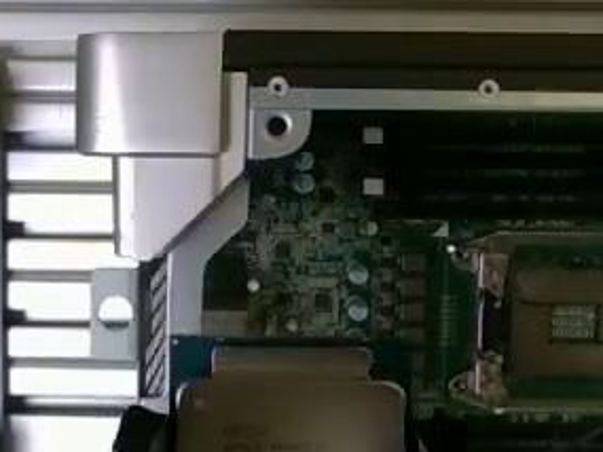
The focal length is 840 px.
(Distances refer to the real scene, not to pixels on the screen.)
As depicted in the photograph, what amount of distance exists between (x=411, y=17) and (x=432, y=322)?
0.436ft

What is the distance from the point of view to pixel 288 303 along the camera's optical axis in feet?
1.166

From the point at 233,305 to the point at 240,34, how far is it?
154 mm

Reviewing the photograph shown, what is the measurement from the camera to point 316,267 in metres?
0.355

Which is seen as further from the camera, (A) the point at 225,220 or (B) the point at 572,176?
(B) the point at 572,176

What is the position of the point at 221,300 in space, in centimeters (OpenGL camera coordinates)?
(-3.2, -3.0, -32.9)

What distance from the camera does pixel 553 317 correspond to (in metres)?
0.357

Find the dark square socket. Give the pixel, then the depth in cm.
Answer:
(565, 317), 35.8 cm

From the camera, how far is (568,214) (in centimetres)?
35.7

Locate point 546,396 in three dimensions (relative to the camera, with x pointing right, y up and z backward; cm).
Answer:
(10.2, -7.1, -36.2)

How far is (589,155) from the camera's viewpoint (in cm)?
35.5

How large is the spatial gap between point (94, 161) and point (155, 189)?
0.558 ft

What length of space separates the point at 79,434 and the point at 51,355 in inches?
1.47

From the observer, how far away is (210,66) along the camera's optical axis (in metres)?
0.194

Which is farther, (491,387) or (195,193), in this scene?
(491,387)

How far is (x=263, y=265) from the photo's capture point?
353 mm

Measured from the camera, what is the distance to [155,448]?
0.422ft

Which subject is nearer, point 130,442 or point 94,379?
point 130,442
